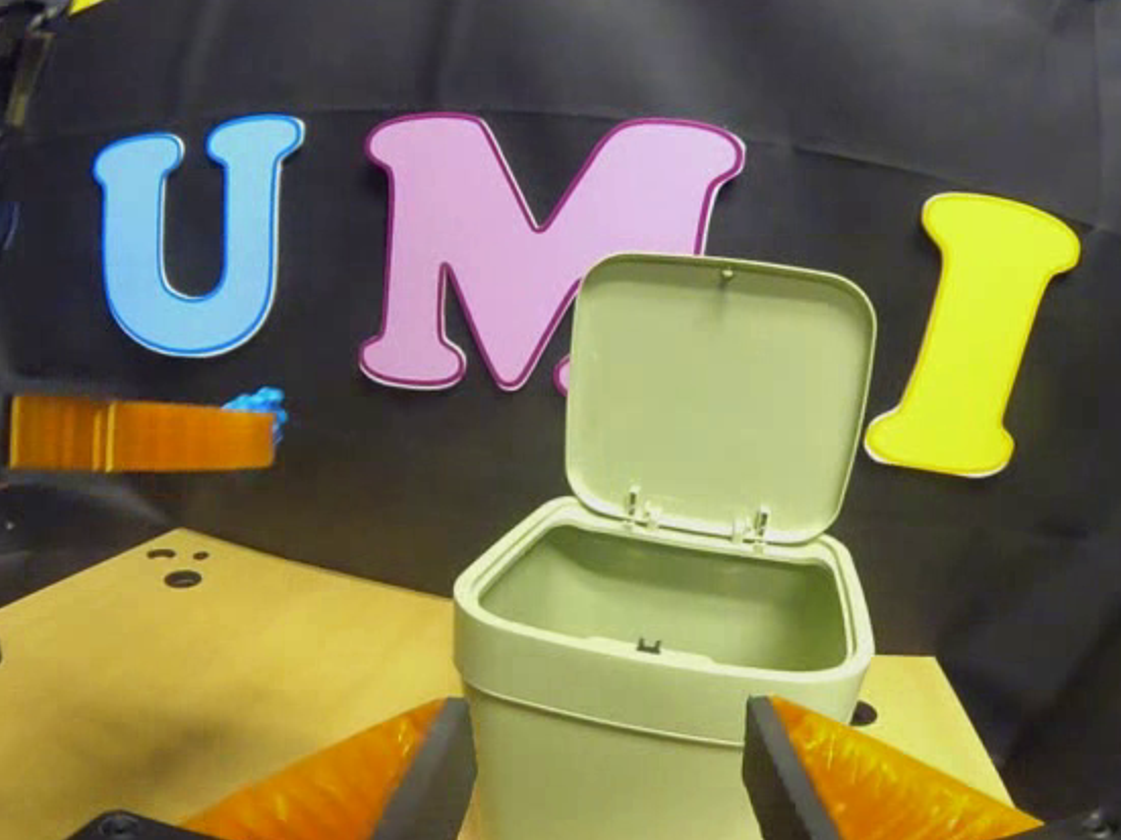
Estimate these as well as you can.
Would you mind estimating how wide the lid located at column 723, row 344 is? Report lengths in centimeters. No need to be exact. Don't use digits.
Nineteen centimetres.
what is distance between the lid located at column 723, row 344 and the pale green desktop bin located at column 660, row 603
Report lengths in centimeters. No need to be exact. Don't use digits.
Twenty-two centimetres.
